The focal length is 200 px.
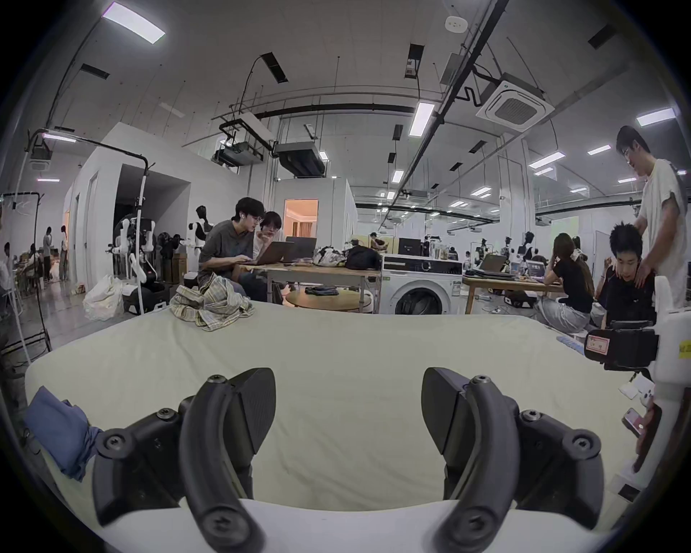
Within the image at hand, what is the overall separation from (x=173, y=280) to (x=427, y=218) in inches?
321.83

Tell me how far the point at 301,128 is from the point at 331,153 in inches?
60.31

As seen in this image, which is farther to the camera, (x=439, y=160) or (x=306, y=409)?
(x=439, y=160)

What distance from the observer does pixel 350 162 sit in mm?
6765

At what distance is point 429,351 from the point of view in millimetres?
596

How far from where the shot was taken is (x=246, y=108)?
3.35 meters

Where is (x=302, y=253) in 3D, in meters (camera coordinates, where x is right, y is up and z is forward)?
(-0.360, 0.195, 1.661)

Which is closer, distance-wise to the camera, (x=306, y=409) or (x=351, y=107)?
(x=306, y=409)

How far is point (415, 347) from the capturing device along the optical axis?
623 millimetres

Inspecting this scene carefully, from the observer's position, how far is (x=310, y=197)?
5.97 m

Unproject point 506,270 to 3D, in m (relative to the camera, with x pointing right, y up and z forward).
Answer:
(1.546, 0.068, 1.582)

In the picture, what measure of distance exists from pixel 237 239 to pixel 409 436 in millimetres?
1746

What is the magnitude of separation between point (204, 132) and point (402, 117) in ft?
18.49

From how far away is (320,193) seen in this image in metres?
5.96

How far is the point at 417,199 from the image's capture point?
738.4cm

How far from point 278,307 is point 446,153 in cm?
831.4

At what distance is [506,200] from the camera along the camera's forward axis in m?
4.81

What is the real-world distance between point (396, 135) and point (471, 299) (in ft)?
21.85

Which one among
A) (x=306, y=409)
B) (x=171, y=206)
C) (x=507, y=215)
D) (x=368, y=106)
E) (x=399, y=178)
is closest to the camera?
(x=306, y=409)

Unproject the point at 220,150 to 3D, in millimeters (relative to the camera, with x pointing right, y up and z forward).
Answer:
(-3378, 3424, 4165)

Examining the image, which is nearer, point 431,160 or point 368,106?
point 368,106

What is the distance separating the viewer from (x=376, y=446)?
25.2cm

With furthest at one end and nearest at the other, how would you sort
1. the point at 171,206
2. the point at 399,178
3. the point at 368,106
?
the point at 399,178 > the point at 171,206 > the point at 368,106
